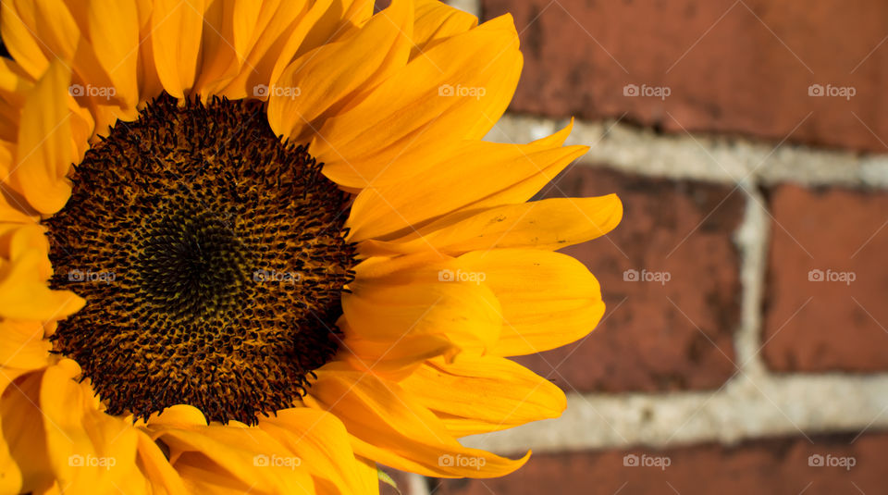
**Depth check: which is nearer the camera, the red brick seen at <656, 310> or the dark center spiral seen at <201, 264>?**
dark center spiral

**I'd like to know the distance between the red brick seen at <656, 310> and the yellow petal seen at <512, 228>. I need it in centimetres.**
11.4

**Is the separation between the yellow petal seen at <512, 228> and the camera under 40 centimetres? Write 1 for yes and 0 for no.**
1

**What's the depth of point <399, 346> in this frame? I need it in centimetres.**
20.8

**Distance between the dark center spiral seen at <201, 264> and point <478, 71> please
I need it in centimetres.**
7.4

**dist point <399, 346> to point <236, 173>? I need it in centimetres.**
5.3

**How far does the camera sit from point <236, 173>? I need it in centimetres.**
21.6

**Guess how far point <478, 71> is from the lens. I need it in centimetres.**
20.8

